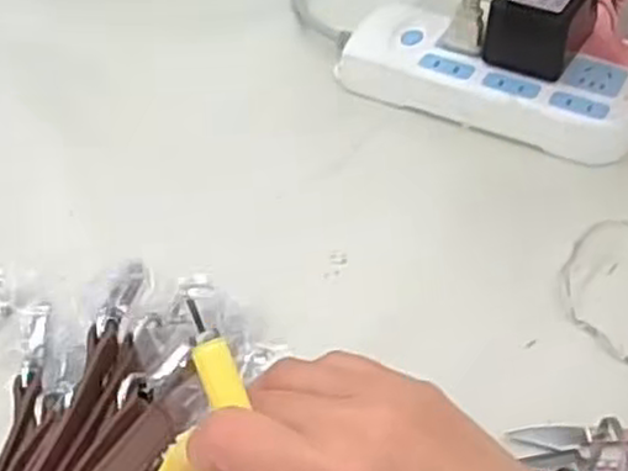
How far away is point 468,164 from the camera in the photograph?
1.695 feet

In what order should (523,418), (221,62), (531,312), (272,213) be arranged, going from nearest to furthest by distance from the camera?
(523,418) → (531,312) → (272,213) → (221,62)

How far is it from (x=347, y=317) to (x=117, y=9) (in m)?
0.330

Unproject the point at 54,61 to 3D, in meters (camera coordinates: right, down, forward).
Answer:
(-0.169, -0.114, 0.600)

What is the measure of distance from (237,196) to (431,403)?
9.80 inches

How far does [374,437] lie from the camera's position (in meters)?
0.266

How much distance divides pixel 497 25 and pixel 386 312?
197mm

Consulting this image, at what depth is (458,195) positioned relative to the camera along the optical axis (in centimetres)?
49.8

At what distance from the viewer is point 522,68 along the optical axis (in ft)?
1.724

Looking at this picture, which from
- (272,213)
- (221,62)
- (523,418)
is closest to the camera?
(523,418)

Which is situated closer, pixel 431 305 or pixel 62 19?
pixel 431 305

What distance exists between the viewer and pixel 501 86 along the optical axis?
0.523 m

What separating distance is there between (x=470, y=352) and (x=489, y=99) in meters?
0.175

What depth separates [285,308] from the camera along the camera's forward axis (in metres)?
0.446

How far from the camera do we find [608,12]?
0.566 meters

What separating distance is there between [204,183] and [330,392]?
26.0 centimetres

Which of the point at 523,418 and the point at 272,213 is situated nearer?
the point at 523,418

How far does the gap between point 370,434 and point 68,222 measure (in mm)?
283

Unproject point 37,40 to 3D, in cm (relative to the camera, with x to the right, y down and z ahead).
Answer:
(-18.4, -13.1, 61.6)

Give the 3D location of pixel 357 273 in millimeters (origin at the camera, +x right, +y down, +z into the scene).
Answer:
(23, 20, 457)

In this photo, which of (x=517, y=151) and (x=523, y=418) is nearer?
(x=523, y=418)

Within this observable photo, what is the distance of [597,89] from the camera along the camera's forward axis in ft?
1.707

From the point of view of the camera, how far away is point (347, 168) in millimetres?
519
